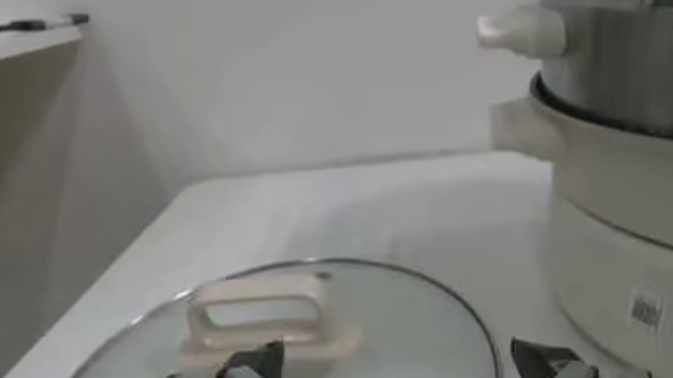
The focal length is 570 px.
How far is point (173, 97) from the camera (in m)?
0.699
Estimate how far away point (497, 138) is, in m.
0.348
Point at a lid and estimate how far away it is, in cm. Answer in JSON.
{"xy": [423, 358], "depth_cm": 36.0}
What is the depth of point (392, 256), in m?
0.488
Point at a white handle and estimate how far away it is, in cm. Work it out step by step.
Position in the image: (527, 30)
Edges: (478, 31), (565, 31)
Size in pixels = 565 − 478 = 87 px
Actual size ≈ 4.6 cm
Depth = focal length × actual size / size in pixels = 570 × 4.6 / 87 = 30.1 cm
